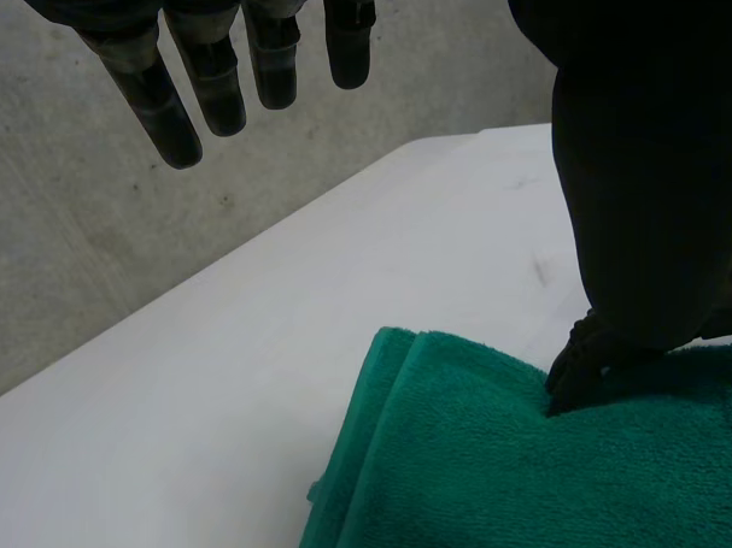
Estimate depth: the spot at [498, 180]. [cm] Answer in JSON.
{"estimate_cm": 64}
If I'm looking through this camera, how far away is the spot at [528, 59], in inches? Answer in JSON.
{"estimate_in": 50}
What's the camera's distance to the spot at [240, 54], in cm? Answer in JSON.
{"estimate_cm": 73}
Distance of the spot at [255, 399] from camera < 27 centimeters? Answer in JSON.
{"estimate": false}
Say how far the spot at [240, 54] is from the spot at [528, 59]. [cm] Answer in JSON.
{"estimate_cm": 86}
